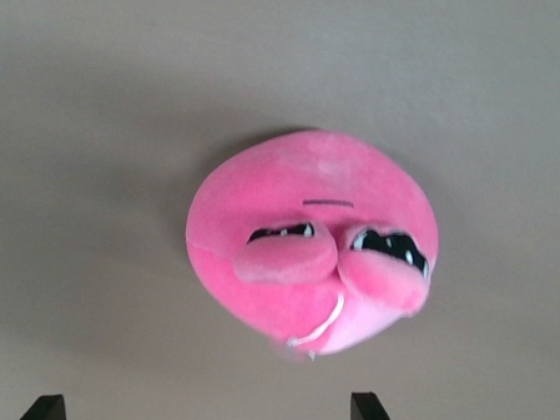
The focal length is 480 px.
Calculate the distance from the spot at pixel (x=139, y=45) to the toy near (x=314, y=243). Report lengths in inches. 9.8in
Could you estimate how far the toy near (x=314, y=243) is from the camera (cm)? 26.7cm
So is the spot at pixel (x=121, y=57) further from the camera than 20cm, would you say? yes
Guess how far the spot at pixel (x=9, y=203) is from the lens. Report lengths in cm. 43.7cm
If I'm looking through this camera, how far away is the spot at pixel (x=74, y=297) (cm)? 46.2cm
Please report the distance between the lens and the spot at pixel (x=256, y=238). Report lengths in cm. 29.5cm
